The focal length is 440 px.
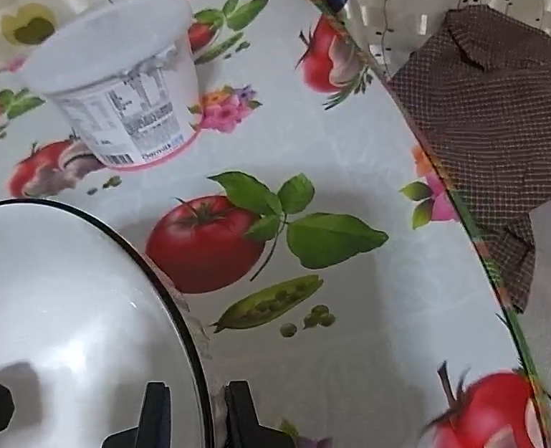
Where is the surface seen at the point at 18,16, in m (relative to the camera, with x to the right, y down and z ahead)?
(-0.285, -0.258, 0.416)

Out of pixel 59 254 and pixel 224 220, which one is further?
pixel 224 220

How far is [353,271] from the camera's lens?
215 mm

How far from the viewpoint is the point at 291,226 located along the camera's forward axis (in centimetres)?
23.9

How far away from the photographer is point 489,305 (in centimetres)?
18.3

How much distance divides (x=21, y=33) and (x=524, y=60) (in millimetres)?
606

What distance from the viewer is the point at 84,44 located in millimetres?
247

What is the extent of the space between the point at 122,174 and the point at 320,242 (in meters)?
0.15

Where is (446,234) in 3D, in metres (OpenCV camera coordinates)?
(0.085, 0.003, 0.207)

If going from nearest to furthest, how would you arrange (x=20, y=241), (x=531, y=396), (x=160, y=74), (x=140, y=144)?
1. (x=20, y=241)
2. (x=531, y=396)
3. (x=160, y=74)
4. (x=140, y=144)

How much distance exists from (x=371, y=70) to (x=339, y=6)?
0.21 metres

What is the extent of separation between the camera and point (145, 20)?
0.25 m

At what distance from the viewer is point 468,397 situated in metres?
0.17

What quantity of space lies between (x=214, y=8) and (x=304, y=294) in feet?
1.09

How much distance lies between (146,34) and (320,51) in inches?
4.89

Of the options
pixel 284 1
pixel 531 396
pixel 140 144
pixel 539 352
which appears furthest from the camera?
pixel 539 352

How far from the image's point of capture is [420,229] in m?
0.22

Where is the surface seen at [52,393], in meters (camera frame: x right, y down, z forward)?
(-0.080, 0.061, 0.136)

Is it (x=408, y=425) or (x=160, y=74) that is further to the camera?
(x=160, y=74)

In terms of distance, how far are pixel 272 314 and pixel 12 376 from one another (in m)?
0.12

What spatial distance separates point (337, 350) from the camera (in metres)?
0.19

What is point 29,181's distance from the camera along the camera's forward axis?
30.9cm

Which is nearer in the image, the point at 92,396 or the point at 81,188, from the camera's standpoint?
the point at 92,396
